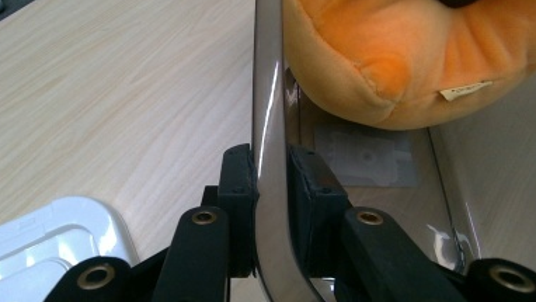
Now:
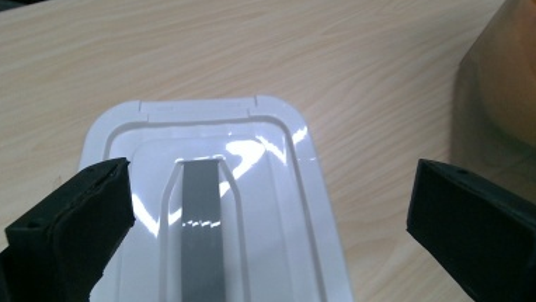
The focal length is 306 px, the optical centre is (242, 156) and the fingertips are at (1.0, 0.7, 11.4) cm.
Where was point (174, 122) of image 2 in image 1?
out of view
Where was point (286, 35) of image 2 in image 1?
[90, 99]
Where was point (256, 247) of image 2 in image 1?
out of view
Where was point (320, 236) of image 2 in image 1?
out of view
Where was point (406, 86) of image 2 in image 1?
[228, 117]
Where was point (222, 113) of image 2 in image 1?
[17, 239]
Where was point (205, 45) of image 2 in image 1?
out of view
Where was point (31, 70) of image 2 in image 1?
out of view
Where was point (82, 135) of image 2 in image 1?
out of view
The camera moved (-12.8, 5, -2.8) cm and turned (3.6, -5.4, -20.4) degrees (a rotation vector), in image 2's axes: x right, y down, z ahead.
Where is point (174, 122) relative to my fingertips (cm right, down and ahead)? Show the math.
Match in image 1: out of view, so can't triangulate
Depth: about 23.6 cm
Right of the camera = (x - centre x) * depth / focal length = (174 - 242) * 23.6 / 306 = -5.2 cm
Down from the camera = (y - centre y) * depth / focal length = (122 - 156) * 23.6 / 306 = -2.6 cm
From the fingertips = (right, down, depth) - fingertips = (-5.2, -2.6, 23.6) - (1.0, 0.7, 11.4) = (-6.2, -3.3, 12.2) cm
Between the fingers? no
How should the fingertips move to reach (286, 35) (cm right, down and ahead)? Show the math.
Match in image 1: (90, 99)
Lens distortion: small
Corrected for the turn = (90, 99) rotated by (-3.6, 5.4, 20.4) degrees = (150, 78)
Shift in x = 150 - 286 = -136 px
Pixels from centre = 150 - 242 = -92 px
Depth = (focal length * move right - pixels from centre * move ahead) / shift = (306 * (-12.8) - (-92) * (-2.8)) / (-136) = (-3916.8 - 257.6) / (-136) = -4174.4 / (-136) = 30.7 cm
Right of the camera = (x - centre x) * depth / focal length = (286 - 242) * 30.7 / 306 = 4.4 cm
Down from the camera = (y - centre y) * depth / focal length = (35 - 156) * 30.7 / 306 = -12.1 cm
From the fingertips = (right, down, depth) - fingertips = (4.4, -12.1, 30.7) - (1.0, 0.7, 11.4) = (3.4, -12.8, 19.3) cm
Between the fingers? no
